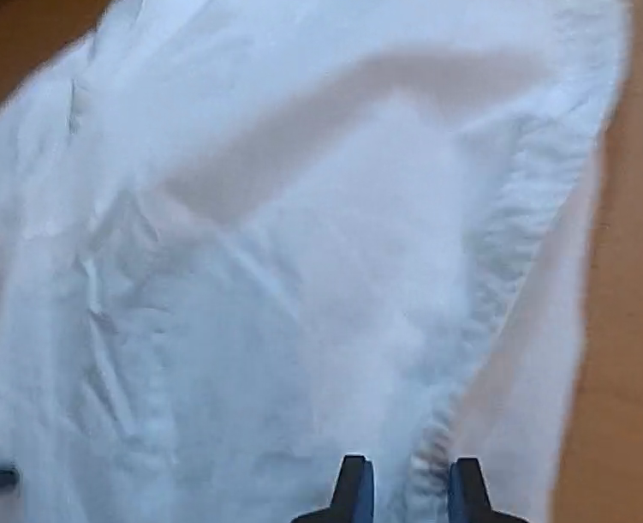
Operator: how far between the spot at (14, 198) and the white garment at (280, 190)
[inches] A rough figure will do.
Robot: That's roughly 7 inches.
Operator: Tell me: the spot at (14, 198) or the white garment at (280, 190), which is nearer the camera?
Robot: Pretty sure it's the white garment at (280, 190).
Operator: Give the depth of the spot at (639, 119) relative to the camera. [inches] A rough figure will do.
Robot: About 6 inches.
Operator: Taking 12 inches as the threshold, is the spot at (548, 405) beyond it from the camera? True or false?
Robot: False
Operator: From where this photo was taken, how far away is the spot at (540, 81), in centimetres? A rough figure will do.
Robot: 17 centimetres, roughly.
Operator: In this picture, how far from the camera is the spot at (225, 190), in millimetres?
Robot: The camera is 200 millimetres from the spot at (225, 190).
